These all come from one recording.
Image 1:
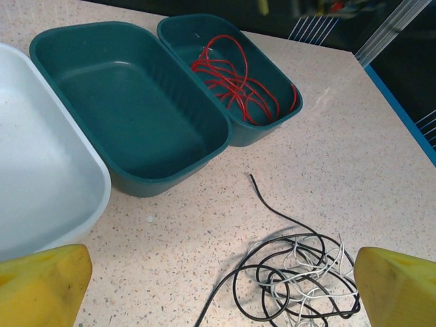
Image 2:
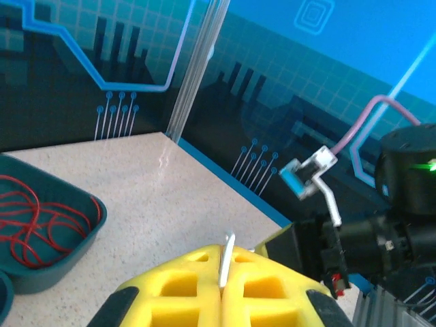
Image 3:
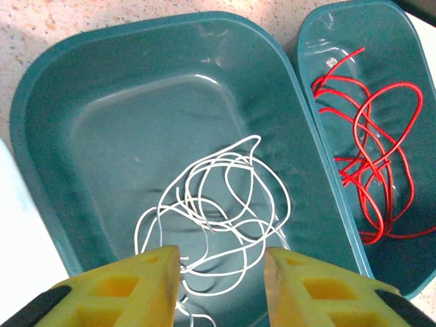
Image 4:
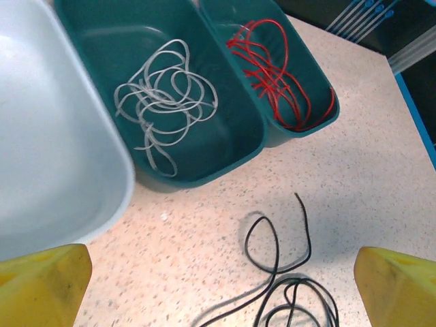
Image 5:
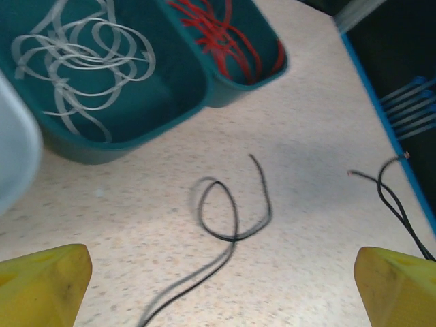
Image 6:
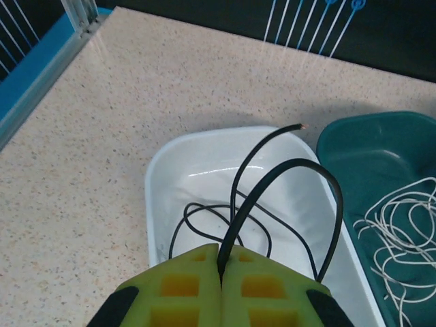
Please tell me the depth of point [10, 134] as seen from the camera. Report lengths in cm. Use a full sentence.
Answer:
Point [10, 134] lies at roughly 32.4 centimeters from the camera.
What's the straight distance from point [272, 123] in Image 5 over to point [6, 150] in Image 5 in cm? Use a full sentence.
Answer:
The estimated distance from point [6, 150] in Image 5 to point [272, 123] in Image 5 is 32.0 centimeters.
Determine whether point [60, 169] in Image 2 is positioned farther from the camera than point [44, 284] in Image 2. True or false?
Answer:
True
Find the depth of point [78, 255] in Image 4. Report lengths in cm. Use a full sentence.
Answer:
The depth of point [78, 255] in Image 4 is 8.8 centimeters.
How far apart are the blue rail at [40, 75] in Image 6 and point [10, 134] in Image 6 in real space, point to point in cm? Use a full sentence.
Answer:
The distance from the blue rail at [40, 75] in Image 6 to point [10, 134] in Image 6 is 10.7 centimeters.
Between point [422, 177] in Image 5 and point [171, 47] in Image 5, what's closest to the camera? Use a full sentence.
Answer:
Point [422, 177] in Image 5 and point [171, 47] in Image 5 differ in depth, and the closer of them is point [171, 47] in Image 5.
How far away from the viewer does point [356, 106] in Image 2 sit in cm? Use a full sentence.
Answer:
The camera sees point [356, 106] in Image 2 at a depth of 60.1 centimeters.
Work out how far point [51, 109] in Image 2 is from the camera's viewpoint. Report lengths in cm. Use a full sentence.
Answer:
The distance between the lens and point [51, 109] in Image 2 is 56.6 centimeters.
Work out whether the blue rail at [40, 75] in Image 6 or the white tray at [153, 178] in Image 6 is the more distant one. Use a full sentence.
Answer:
Seen from the camera, of the blue rail at [40, 75] in Image 6 and the white tray at [153, 178] in Image 6 the further one is the blue rail.
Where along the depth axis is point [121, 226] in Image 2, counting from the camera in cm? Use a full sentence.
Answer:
The distance between the lens and point [121, 226] in Image 2 is 49.4 centimeters.
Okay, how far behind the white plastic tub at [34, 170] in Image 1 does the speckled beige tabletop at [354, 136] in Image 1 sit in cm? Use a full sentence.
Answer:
Relative to the camera, the speckled beige tabletop at [354, 136] in Image 1 is deeper than the white plastic tub at [34, 170] in Image 1 by 25.8 centimeters.
